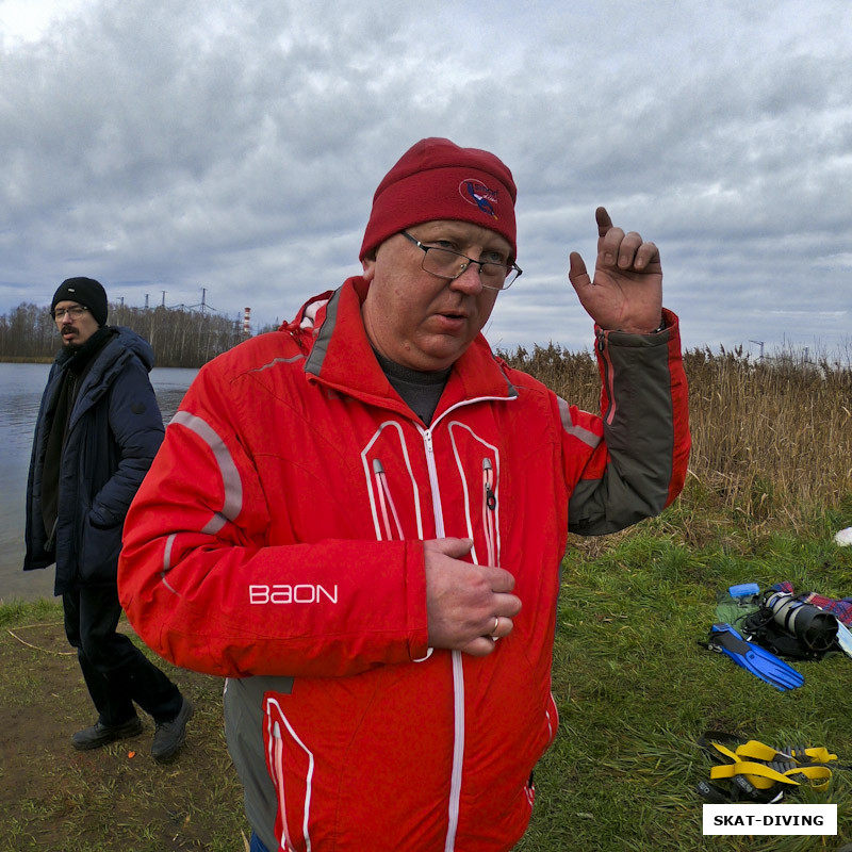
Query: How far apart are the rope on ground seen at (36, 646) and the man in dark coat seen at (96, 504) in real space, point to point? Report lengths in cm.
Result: Approx. 155.3 cm
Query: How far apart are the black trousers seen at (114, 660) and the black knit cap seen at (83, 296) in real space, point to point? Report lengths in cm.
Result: Approx. 139.9 cm
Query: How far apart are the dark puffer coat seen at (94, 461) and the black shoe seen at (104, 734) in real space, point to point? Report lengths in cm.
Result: Approx. 109.2 cm
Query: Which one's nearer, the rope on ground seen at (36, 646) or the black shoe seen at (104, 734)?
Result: The black shoe
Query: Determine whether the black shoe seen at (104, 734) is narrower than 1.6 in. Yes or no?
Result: No
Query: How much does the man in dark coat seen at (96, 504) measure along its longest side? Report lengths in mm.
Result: Approx. 1729 mm
